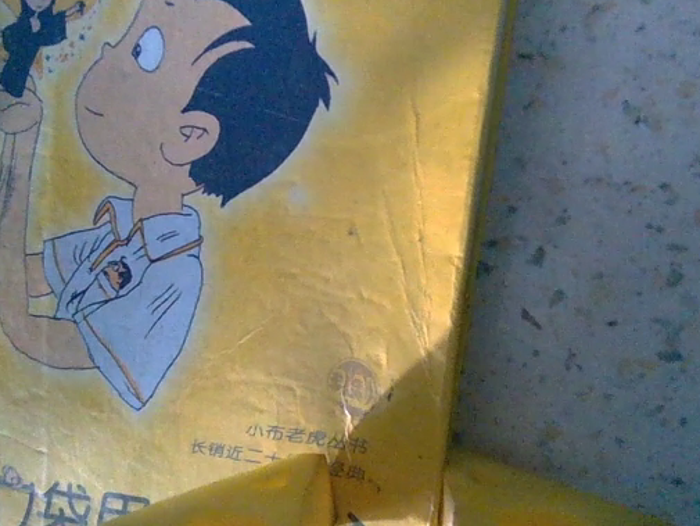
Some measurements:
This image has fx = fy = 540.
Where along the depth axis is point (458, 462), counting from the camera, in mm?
81 mm
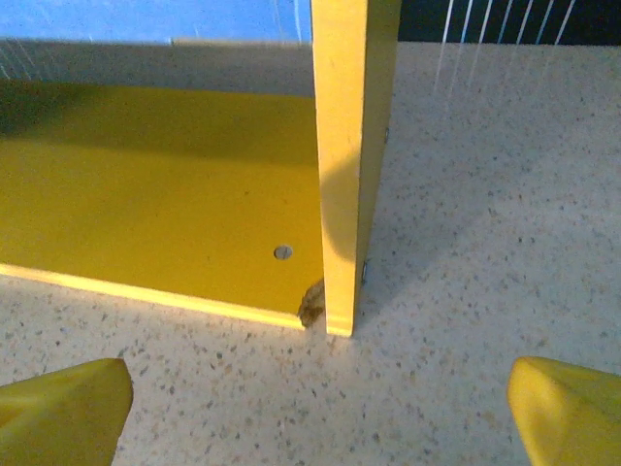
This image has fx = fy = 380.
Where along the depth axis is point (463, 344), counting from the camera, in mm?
172 mm
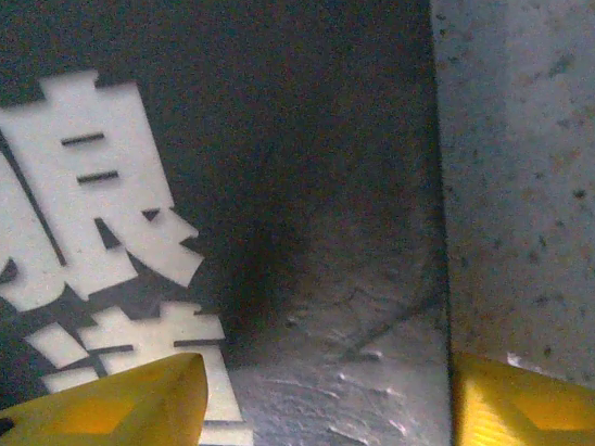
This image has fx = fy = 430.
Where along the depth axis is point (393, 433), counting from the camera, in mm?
93 mm
